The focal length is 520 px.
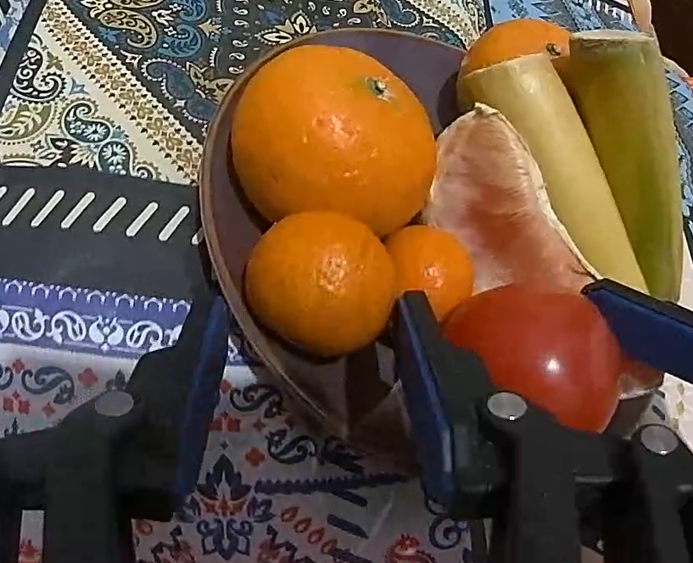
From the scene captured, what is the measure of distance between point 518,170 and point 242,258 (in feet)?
0.286

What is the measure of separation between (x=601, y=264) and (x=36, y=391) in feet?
0.564

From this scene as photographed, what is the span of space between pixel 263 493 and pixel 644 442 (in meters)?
0.101

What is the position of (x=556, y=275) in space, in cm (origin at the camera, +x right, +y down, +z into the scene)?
(6.4, 0.0, 15.0)

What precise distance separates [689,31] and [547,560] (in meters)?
2.209

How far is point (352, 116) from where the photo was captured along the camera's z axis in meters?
0.135

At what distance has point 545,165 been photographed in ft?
0.505

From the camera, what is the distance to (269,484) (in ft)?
0.457

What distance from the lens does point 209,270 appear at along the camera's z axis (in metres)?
0.153

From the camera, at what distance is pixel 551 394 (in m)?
0.108

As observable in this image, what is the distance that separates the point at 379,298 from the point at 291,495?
6.3 cm

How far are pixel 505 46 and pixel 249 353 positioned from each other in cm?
15.0

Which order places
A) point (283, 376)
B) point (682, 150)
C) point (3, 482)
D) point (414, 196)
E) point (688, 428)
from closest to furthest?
point (3, 482) < point (283, 376) < point (414, 196) < point (688, 428) < point (682, 150)

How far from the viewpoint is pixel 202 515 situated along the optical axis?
5.08 inches

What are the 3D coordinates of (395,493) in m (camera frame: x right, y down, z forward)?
(0.016, 0.066, 0.152)

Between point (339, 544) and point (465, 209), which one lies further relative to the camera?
point (465, 209)

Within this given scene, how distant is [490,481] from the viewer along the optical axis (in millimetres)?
73

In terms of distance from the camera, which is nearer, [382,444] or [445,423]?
[445,423]

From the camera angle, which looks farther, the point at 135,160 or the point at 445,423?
the point at 135,160

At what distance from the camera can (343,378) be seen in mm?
139

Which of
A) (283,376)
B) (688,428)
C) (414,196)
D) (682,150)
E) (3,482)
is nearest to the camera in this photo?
(3,482)

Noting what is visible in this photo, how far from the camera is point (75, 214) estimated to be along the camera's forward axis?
142 mm

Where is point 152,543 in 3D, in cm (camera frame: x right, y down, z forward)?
(-5.0, 7.3, 12.2)
